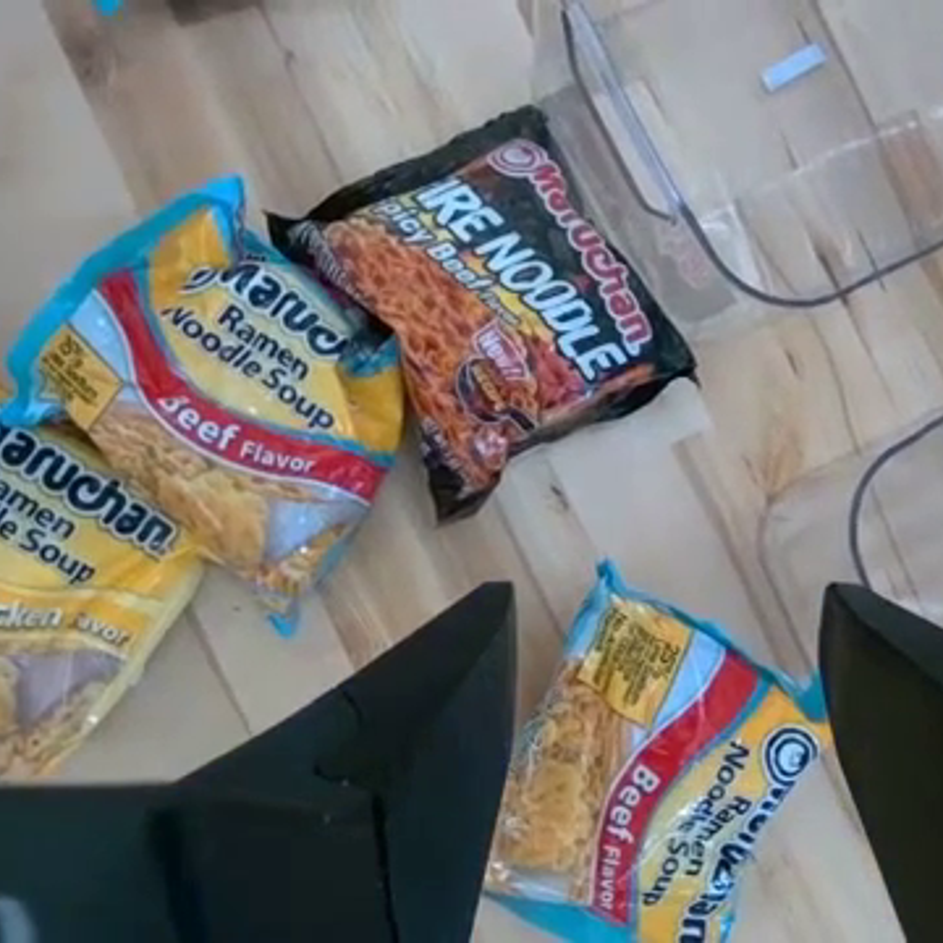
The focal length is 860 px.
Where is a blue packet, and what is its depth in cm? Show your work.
Location: (648, 760)
Edge pixels: (531, 723), (755, 843)
Size in the image = √((755 - 531)² + (843 - 723)²) = 254 px
Physical size ≈ 9.2 cm
Depth = focal length × physical size / size in the image = 860 × 9.2 / 254 = 31.1 cm
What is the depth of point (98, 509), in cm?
29.9
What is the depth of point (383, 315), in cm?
30.0
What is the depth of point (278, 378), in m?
0.293
